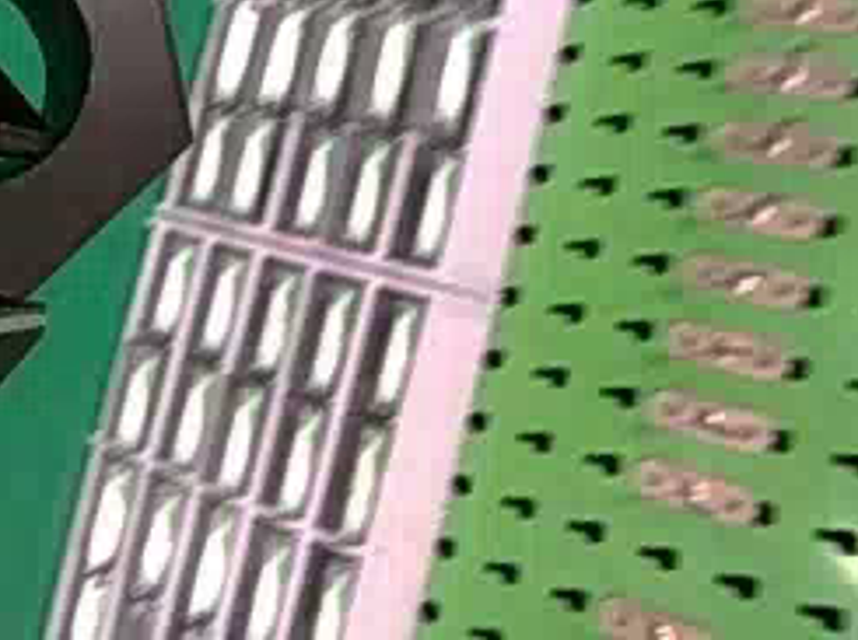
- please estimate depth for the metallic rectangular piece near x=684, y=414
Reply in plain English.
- Roughly 52.8 cm from the viewpoint.
